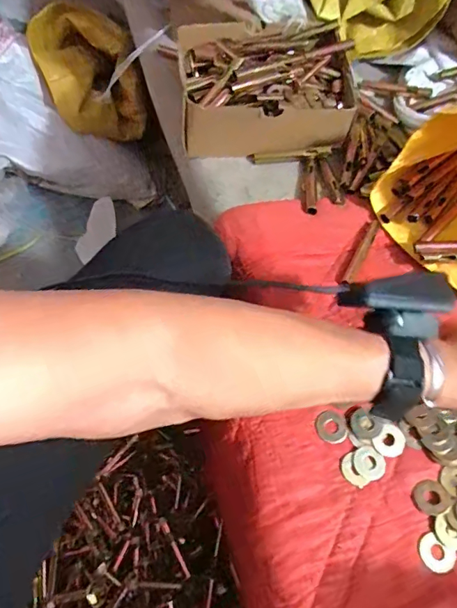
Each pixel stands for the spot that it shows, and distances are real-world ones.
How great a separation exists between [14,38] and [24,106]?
5.30 inches

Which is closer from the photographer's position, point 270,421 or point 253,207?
point 270,421

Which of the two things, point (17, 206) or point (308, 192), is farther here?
point (17, 206)

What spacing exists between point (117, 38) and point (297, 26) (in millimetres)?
570

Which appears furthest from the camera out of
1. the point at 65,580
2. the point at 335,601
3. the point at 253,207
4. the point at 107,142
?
the point at 107,142

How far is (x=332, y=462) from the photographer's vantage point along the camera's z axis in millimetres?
349

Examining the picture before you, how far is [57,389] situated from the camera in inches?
7.68

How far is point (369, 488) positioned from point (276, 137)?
14.56 inches

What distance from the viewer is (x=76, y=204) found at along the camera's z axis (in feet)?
3.42

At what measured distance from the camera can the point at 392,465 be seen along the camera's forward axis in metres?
0.35

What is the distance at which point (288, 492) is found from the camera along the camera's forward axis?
335mm

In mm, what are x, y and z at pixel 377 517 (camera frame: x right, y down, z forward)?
(109, 156, 330)

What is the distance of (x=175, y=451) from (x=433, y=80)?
645 mm

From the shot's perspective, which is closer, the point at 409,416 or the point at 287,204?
the point at 409,416

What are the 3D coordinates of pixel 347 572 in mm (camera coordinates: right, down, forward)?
(82, 185, 311)

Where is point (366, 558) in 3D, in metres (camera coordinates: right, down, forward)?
(0.097, 0.178, 0.316)

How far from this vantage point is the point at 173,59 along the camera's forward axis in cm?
59.6

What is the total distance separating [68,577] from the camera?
1.887 ft

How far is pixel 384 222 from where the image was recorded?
46.1cm

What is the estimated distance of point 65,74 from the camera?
3.035ft

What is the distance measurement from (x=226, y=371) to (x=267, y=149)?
347 millimetres

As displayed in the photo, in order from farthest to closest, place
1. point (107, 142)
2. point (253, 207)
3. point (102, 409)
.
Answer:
point (107, 142) > point (253, 207) > point (102, 409)

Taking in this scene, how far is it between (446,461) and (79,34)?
1.03 metres
